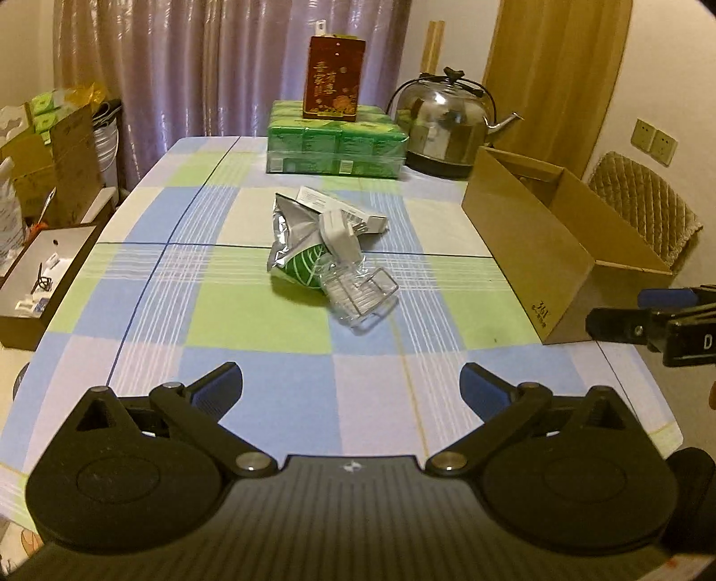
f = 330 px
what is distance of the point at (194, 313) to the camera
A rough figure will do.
33 centimeters
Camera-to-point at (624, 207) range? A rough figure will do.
72 centimeters
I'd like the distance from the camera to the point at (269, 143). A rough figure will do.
56 centimeters
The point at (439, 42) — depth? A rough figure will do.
90 centimeters
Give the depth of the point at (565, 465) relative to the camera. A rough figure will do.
5 centimeters
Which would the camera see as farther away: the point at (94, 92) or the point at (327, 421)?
the point at (94, 92)
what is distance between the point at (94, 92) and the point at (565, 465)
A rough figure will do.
177 centimeters
